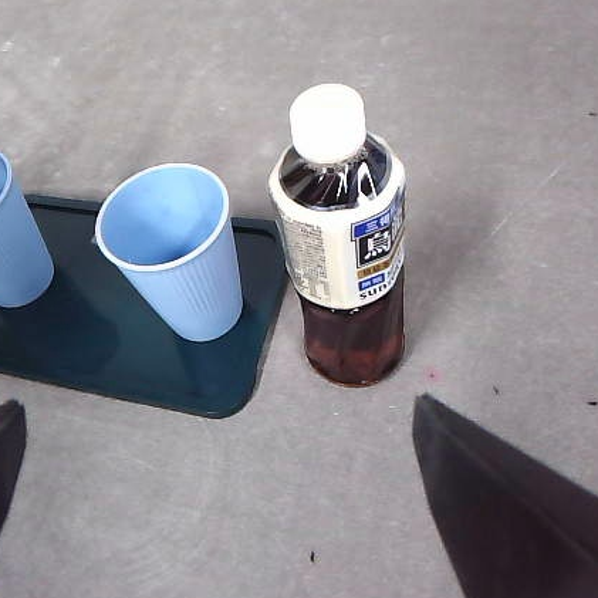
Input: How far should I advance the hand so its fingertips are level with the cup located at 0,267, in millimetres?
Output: Close to 319 mm.
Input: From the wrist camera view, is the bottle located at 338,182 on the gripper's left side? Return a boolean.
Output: false
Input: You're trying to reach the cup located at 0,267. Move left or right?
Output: I'd say left.
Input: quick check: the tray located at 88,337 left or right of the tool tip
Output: Left.
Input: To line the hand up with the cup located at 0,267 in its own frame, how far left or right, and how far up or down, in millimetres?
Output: In the tool frame, pointing the fingers straight at the cup located at 0,267 calls for a shift of 155 mm to the left and 94 mm down.
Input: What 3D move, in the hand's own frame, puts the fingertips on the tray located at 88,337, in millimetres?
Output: The gripper should go 96 mm to the left, 148 mm down and 315 mm forward.
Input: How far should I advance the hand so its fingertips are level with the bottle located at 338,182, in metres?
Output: It's 0.166 m.
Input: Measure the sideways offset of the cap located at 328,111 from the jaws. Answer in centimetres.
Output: Best guess: 4.4 cm to the right.
